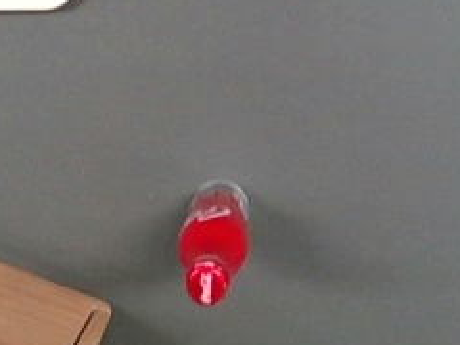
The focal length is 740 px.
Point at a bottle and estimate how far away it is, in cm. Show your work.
Location: (213, 244)
Edges: (179, 242), (248, 242)
Span in the image = 248 - 179 = 69 px
Physical span: about 5.1 cm
Depth = focal length * physical span / span in the image = 740 * 5.1 / 69 = 54.7 cm
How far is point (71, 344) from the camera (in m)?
0.58
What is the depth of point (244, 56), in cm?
63.4
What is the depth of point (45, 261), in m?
0.67
